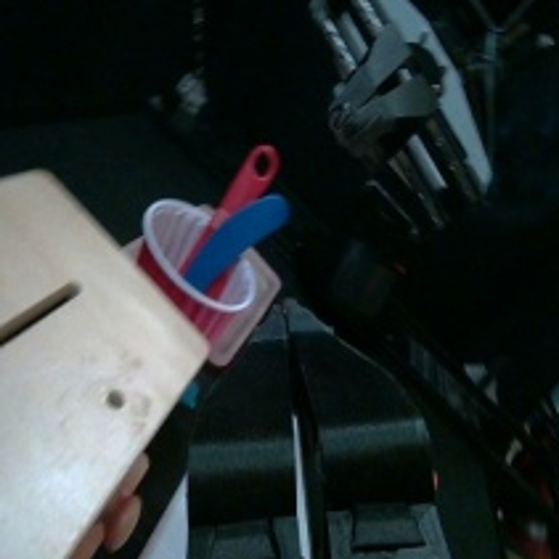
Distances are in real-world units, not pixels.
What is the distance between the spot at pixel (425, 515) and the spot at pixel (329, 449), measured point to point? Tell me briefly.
Somewhere around 18 mm.
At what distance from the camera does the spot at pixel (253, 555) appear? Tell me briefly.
71 mm, roughly.
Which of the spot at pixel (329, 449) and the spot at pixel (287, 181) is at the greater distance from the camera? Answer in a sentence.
The more distant is the spot at pixel (287, 181).
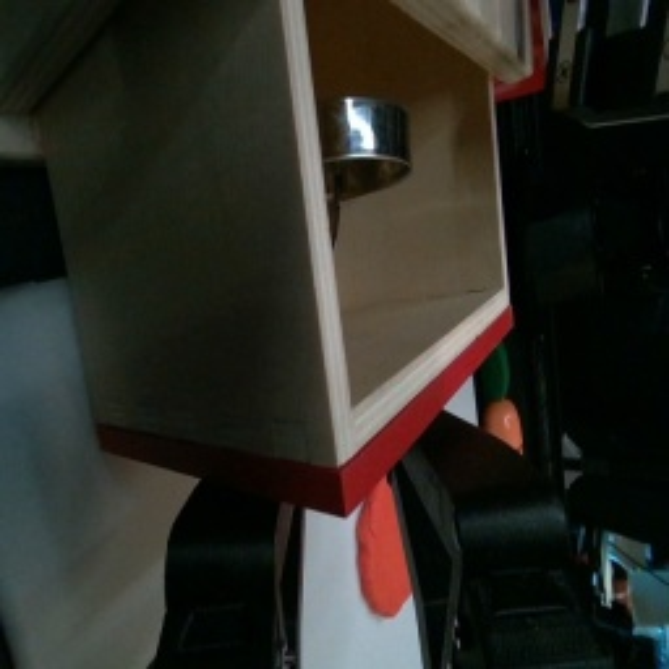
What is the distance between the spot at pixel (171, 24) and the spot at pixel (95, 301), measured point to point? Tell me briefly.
Somewhere around 61 mm.
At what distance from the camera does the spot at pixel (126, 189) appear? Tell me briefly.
91 mm, roughly.
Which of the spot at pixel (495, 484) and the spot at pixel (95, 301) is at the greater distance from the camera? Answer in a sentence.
The more distant is the spot at pixel (95, 301).
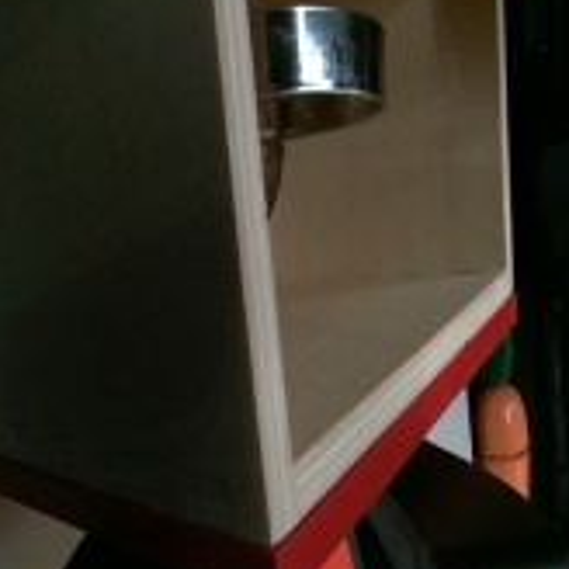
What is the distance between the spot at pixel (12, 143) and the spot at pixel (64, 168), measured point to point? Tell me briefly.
Somewhere around 14 mm.
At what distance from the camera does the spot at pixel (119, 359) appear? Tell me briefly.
77 mm, roughly.
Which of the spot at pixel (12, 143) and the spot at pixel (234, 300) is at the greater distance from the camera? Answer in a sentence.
The more distant is the spot at pixel (12, 143).
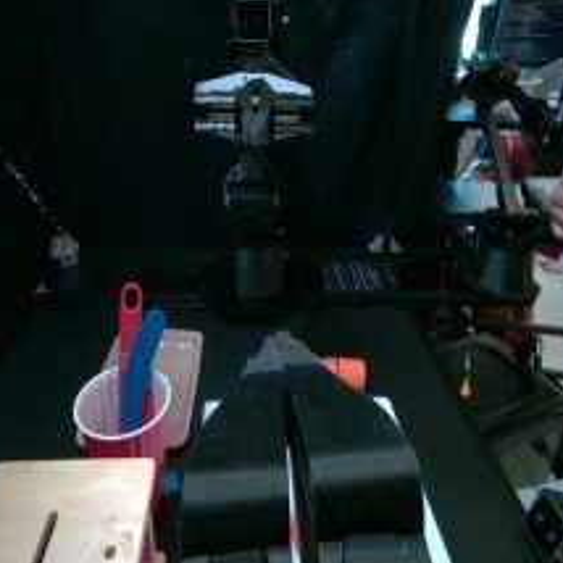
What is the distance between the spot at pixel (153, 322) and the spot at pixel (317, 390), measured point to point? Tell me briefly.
Somewhere around 315 mm.
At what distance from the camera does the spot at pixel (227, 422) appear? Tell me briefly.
91 mm, roughly.
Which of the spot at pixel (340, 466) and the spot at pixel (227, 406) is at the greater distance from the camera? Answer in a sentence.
The more distant is the spot at pixel (227, 406).
